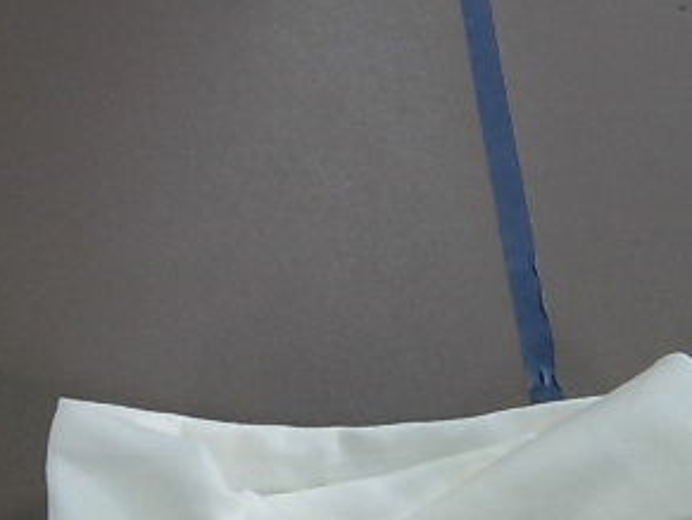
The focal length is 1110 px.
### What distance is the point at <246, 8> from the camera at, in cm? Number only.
32.5

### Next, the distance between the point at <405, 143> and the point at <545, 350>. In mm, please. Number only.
71

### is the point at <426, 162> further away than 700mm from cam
Nope

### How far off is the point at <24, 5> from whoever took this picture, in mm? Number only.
301

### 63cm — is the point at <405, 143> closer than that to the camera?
Yep

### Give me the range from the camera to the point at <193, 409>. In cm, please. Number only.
27.1

